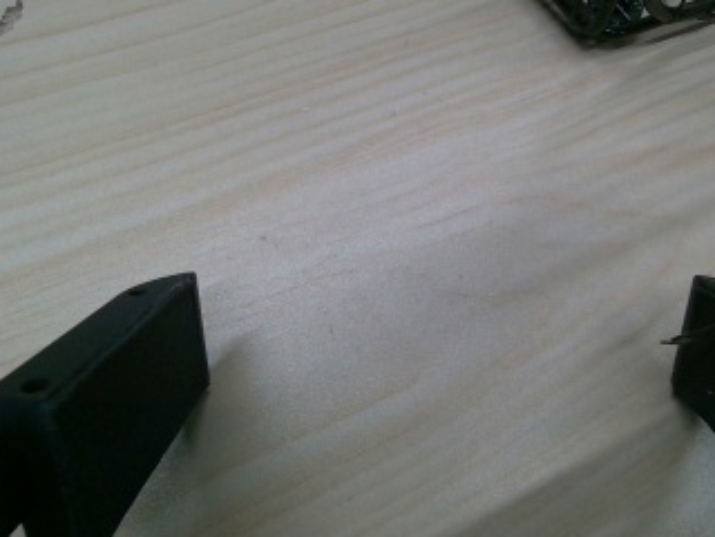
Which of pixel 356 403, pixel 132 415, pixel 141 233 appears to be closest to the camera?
pixel 132 415

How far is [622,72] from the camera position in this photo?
13.0 centimetres

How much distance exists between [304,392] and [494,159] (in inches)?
2.85

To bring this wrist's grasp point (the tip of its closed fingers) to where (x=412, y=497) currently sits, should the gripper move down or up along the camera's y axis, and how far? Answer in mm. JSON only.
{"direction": "down", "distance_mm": 35}

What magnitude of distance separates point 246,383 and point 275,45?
0.100m

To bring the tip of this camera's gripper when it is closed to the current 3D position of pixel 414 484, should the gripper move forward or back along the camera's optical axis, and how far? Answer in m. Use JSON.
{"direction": "back", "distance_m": 0.023}

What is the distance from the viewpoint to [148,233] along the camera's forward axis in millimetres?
120

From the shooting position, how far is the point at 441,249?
0.363 feet

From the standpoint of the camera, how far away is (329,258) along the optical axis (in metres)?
0.112

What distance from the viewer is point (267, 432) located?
3.80 inches

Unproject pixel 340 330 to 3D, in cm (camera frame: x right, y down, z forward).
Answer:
(-0.3, 1.3, 10.4)

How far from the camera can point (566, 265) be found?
0.106 meters

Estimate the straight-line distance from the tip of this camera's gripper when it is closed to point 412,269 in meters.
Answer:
0.010

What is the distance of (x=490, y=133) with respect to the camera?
0.407 feet

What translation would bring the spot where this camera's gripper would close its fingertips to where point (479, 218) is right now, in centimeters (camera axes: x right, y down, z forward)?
(1.0, -1.9, 0.1)

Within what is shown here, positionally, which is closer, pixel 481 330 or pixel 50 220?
pixel 481 330

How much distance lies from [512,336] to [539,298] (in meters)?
0.011

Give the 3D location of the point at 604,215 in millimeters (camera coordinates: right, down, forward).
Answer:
(59, -12, 111)

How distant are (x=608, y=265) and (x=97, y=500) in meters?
0.103

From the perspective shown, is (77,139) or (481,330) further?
(77,139)

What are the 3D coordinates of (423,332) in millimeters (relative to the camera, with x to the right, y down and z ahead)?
(14, 14, 102)

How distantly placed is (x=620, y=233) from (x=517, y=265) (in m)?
0.026

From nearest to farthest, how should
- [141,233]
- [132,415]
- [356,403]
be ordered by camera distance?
1. [132,415]
2. [356,403]
3. [141,233]

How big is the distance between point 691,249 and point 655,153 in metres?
0.028

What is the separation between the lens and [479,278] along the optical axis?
0.107 metres

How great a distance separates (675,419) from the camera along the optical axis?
0.294 ft

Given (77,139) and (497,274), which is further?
(77,139)
